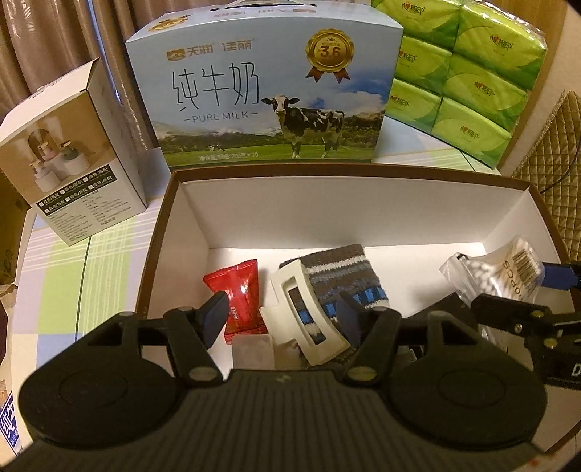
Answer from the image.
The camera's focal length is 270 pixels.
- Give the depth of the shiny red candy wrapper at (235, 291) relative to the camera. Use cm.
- 22.3 centimetres
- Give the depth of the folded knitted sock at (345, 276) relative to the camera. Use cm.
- 23.9 centimetres
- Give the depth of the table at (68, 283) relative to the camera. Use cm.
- 25.7 centimetres
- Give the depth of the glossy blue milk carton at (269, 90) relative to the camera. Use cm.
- 25.0 centimetres
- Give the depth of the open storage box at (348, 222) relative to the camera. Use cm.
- 24.2 centimetres
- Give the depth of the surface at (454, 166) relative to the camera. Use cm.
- 35.9 centimetres
